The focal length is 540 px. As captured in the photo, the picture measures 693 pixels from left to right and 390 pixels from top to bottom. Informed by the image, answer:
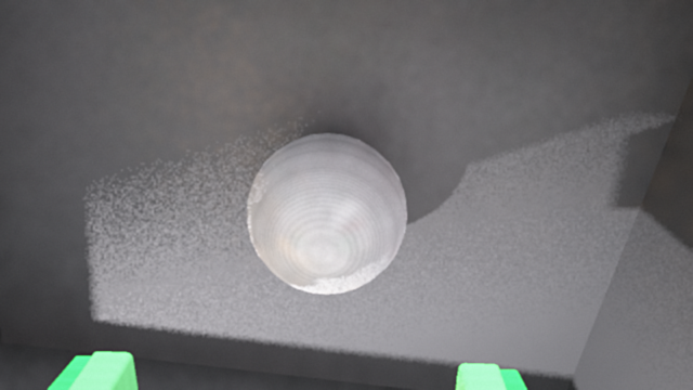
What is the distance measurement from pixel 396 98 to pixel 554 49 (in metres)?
0.045

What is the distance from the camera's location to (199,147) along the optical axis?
0.531 ft

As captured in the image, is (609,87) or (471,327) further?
(471,327)

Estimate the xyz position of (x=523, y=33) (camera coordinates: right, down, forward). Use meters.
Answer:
(0.048, -0.044, 0.147)

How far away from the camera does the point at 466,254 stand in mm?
175

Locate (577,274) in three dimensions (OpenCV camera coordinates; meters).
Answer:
(0.076, 0.026, 0.178)

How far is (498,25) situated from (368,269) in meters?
0.074

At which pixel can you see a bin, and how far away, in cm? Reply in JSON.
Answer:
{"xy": [473, 137], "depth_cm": 15.9}

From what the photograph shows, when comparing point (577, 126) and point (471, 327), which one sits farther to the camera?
point (471, 327)

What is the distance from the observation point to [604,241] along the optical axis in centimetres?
17.3

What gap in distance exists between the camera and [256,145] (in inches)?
6.35

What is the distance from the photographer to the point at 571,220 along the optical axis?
0.170 metres

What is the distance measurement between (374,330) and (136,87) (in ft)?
0.361

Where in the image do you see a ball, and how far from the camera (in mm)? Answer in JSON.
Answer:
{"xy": [326, 213], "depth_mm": 125}

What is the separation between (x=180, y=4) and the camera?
5.71 inches

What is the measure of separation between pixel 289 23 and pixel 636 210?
11.9cm

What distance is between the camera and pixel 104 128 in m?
0.160

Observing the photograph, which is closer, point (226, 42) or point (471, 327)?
point (226, 42)

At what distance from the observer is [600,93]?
0.153 meters
